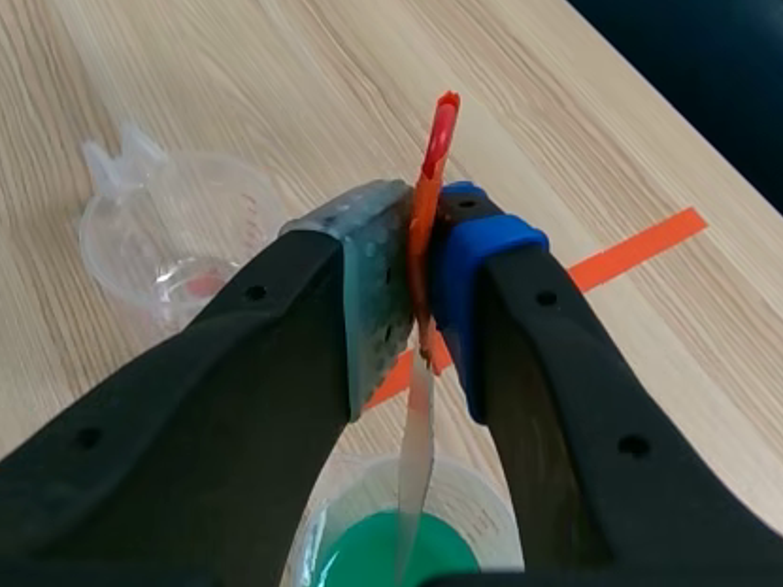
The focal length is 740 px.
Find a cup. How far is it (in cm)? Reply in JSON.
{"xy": [172, 223], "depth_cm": 43.3}
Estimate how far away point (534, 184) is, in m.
0.529
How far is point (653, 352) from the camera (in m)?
0.463
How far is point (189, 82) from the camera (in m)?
0.528
